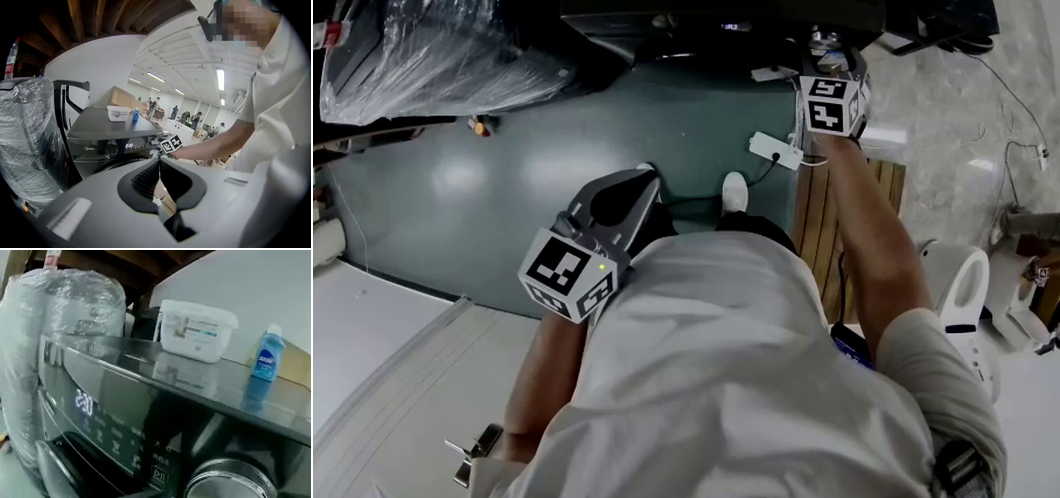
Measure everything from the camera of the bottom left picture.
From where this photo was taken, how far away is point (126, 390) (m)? 0.148 m
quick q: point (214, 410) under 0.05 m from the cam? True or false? false
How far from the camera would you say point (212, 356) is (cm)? 31.8 cm
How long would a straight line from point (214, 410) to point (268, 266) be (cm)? 171.8 cm
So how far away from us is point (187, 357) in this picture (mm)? 346 mm
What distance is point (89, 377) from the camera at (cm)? 18.6 cm
